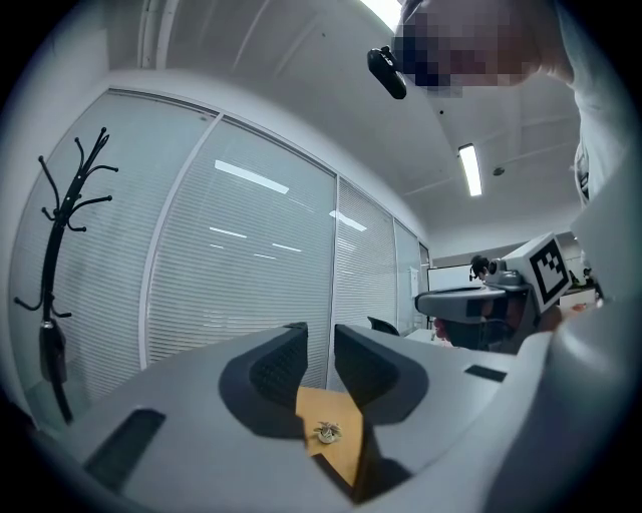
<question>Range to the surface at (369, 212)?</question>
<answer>Estimated at 152.9 centimetres.</answer>
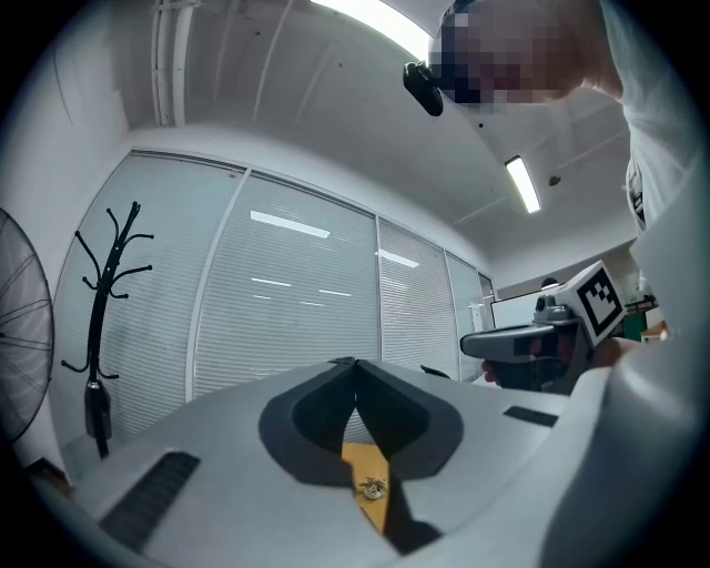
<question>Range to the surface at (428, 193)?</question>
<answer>Estimated at 216.9 centimetres.</answer>
